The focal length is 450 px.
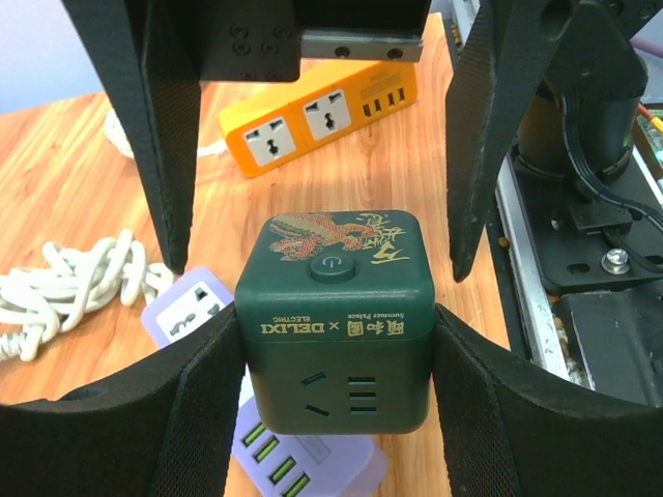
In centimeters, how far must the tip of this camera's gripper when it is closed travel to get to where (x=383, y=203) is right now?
17.2

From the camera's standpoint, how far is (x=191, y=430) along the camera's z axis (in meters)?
0.091

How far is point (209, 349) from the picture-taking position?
0.340 feet

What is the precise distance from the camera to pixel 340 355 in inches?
4.98

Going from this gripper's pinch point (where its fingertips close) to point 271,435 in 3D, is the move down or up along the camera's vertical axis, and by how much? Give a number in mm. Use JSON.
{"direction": "down", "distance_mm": 62}

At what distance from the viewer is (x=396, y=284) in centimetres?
11.9

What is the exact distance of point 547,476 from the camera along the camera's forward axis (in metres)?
0.063

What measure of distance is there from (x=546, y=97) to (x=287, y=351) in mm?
195

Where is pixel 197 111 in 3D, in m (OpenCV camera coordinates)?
(-0.049, -0.050, 0.166)

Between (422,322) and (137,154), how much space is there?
0.092m

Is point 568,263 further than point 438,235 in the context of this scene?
No

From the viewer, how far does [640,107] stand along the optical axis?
0.978 ft

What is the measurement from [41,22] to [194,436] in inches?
25.34

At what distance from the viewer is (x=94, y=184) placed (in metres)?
0.426

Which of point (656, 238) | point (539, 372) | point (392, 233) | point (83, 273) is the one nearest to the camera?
point (539, 372)

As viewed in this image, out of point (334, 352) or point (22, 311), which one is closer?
point (334, 352)

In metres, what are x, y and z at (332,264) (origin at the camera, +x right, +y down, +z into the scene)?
(0.000, 0.004, 0.124)

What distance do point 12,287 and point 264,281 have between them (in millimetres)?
249

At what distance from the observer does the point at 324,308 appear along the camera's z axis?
11.9cm

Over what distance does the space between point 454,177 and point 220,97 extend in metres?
0.375

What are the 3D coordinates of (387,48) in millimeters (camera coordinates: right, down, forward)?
(20, -72, 160)

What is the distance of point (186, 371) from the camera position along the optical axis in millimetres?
89

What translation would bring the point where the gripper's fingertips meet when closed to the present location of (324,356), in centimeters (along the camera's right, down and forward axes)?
(-0.5, 1.1, -2.2)

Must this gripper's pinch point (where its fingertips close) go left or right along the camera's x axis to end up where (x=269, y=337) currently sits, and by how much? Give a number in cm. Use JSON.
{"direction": "left", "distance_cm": 2.0}

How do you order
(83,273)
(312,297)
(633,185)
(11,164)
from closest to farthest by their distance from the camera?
(312,297) < (633,185) < (83,273) < (11,164)

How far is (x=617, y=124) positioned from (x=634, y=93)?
20mm

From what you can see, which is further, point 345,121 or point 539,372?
point 345,121
